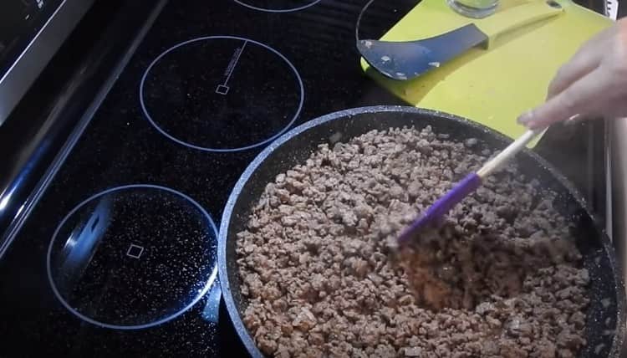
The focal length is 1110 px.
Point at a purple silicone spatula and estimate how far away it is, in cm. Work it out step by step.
Pixel: (465, 188)
Edge pixels: (400, 242), (543, 128)
Size in pixels = sqrt((543 - 400)^2 + (242 - 128)^2) = 183 px
True size ≈ 18.1 cm
Depth = focal length * true size / size in pixels = 1110 * 18.1 / 183 = 109.8 cm
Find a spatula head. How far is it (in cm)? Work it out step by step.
Pixel: (419, 52)
Edge pixels: (369, 62), (486, 38)
Size in pixels = sqrt((486 - 369)^2 + (62 - 38)^2) = 119 px
True size ≈ 14.3 cm
Depth = focal length * true size / size in pixels = 1110 * 14.3 / 119 = 133.4 cm
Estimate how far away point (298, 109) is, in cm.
127.6
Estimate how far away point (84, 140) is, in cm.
123.0
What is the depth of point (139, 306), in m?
1.10
